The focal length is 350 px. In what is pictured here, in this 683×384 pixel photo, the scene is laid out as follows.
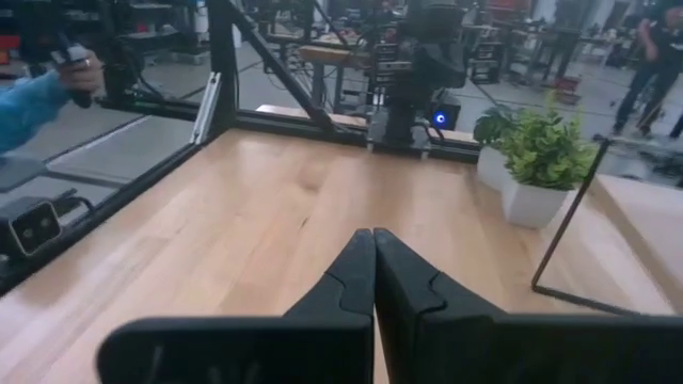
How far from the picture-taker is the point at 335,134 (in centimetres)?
69.2

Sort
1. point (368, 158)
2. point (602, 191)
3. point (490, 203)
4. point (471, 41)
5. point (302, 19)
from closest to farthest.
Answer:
point (602, 191) → point (471, 41) → point (490, 203) → point (368, 158) → point (302, 19)

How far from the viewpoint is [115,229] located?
400 mm

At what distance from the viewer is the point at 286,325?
3.4cm

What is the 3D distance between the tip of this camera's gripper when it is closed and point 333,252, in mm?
300

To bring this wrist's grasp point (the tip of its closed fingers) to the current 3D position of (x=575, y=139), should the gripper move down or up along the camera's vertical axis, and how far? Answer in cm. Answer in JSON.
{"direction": "up", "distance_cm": 8.2}

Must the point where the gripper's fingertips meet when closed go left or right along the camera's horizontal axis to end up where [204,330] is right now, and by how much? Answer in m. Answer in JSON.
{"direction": "left", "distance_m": 0.024}

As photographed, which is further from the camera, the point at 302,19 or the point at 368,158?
the point at 302,19

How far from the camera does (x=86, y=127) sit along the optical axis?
8.374 feet

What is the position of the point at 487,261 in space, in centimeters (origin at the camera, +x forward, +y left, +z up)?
(41.6, -17.7, -8.8)

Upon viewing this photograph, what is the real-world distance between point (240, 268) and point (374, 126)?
0.442 meters

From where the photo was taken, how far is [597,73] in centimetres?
384.9

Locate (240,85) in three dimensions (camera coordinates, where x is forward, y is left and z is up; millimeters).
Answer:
(705, 205, 212)

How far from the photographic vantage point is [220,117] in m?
0.685

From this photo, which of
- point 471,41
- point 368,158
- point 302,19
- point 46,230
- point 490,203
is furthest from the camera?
point 302,19

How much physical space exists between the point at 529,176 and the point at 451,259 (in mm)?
157

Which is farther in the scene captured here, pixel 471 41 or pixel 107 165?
pixel 107 165

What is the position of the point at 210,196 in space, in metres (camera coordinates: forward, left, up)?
(0.481, 0.181, -0.010)

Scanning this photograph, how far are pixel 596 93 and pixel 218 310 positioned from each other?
15.852 feet

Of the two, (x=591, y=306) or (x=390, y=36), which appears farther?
(x=390, y=36)

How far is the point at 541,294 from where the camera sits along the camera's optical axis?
37.5 cm

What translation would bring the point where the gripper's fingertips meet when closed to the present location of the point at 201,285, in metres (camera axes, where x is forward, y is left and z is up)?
(0.230, 0.148, -0.076)

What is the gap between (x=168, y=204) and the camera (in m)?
0.455

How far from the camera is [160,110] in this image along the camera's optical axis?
28.74 inches

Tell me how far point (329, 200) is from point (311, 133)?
0.234 metres

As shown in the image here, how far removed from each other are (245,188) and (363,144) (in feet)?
0.896

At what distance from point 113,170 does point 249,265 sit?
2.064 metres
